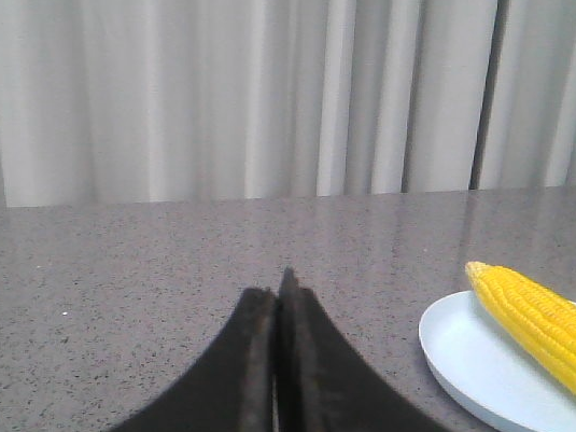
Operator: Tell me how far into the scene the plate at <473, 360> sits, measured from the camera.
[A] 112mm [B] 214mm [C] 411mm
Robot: C
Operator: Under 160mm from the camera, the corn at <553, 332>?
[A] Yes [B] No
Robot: B
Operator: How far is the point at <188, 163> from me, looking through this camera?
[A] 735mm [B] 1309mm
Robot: A
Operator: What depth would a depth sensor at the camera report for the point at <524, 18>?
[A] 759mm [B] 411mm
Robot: A
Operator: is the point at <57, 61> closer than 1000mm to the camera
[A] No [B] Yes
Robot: B
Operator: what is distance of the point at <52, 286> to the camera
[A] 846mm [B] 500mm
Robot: B
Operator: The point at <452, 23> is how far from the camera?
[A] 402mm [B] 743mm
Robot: B
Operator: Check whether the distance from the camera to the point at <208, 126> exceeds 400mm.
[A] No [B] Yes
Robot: B
